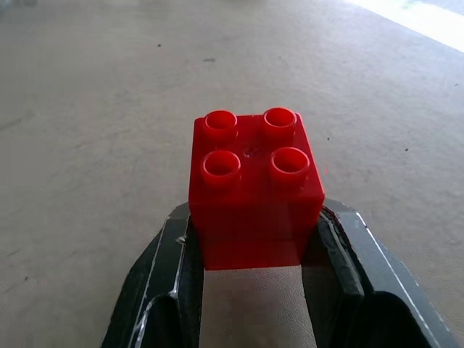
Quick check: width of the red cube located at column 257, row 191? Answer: About 3.2 centimeters.
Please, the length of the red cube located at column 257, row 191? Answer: About 4.6 centimeters.
